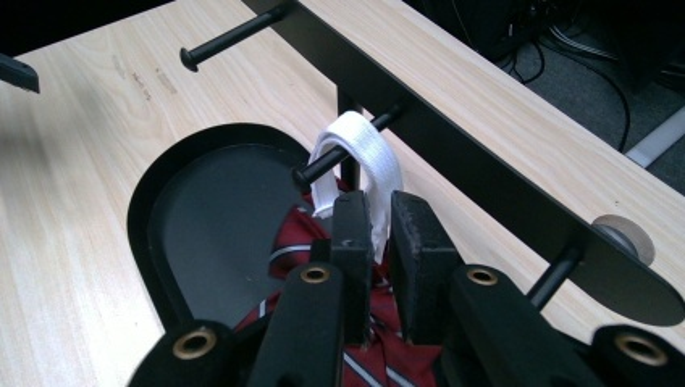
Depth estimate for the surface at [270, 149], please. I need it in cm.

33.1 cm

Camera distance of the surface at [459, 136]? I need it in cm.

10.0 cm

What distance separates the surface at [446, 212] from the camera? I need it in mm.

303 mm

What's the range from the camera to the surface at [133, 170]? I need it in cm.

32.8 cm

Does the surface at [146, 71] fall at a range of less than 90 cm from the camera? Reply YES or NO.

YES

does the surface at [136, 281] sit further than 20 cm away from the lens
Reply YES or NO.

YES

